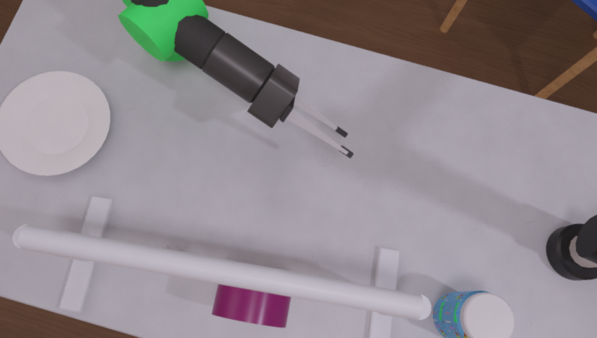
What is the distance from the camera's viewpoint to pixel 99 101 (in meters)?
0.727

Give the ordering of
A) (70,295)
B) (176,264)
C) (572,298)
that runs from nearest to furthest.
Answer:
1. (176,264)
2. (70,295)
3. (572,298)

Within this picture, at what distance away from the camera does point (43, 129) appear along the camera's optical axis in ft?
2.363

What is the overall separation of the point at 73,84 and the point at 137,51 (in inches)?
4.33

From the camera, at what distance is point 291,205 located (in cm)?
71.3

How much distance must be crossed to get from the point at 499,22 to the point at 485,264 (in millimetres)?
1224

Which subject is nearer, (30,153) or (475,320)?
(475,320)

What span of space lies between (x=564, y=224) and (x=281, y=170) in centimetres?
43.7

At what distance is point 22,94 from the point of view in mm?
725

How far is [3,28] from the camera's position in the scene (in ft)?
5.104

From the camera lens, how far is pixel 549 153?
755 mm

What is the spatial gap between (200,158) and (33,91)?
0.898 ft

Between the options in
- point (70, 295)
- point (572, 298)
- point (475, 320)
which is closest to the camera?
point (475, 320)

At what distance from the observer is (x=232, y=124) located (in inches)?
29.21

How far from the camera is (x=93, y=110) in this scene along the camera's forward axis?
0.726 m

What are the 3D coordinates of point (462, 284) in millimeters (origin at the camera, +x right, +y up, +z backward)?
(237, -167, -695)

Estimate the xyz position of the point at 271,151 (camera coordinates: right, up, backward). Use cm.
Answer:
(-4.1, 2.7, -73.4)

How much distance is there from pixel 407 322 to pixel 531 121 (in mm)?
377

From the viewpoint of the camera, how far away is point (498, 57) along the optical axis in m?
1.619

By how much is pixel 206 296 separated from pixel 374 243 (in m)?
0.253

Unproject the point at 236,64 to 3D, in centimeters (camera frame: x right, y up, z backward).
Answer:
(-7.4, 12.6, -57.6)

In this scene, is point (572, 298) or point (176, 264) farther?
point (572, 298)
